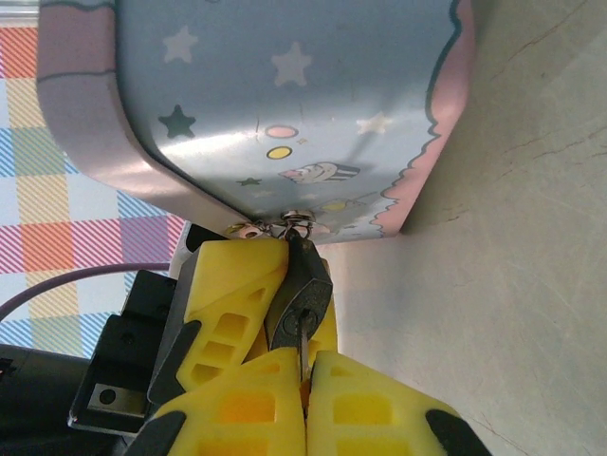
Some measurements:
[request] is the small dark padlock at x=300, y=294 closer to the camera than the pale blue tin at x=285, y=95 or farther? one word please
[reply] farther
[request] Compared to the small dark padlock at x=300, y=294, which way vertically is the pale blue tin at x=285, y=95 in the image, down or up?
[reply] up
